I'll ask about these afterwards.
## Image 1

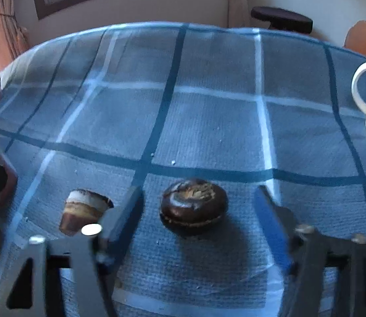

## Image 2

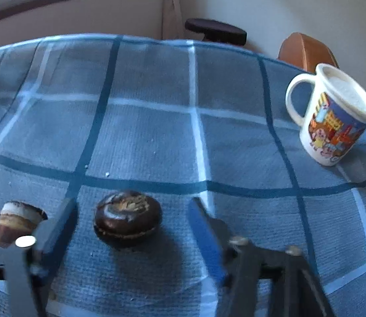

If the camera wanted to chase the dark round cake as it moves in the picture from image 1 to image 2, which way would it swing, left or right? Left
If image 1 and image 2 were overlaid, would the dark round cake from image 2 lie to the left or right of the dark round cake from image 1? Left
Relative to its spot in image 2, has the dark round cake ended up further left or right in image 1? Right
